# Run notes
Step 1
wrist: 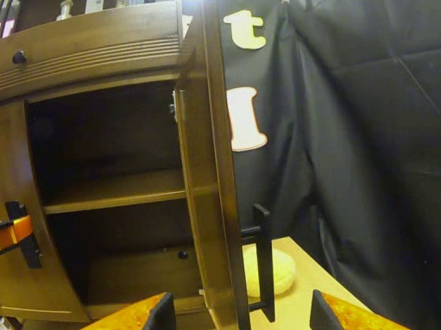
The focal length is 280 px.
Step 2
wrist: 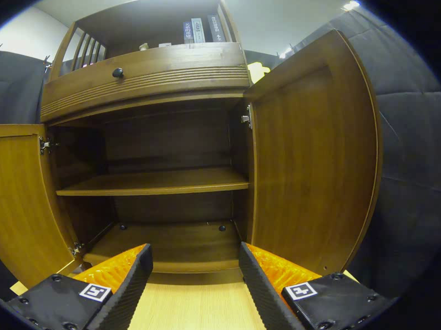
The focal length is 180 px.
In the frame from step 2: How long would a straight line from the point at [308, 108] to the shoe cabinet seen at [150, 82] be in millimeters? 313mm
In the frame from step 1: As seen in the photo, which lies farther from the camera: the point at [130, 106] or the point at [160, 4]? the point at [130, 106]
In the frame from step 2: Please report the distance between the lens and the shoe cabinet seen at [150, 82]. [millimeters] 320mm
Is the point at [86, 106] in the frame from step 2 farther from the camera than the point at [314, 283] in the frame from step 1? no
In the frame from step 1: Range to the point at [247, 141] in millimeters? 1225mm
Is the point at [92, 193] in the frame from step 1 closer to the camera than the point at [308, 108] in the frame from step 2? no
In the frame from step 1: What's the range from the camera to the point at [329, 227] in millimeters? 1106mm
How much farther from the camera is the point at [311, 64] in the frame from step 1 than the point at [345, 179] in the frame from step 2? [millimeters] 1029mm
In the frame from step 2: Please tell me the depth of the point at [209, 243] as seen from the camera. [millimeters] 607mm
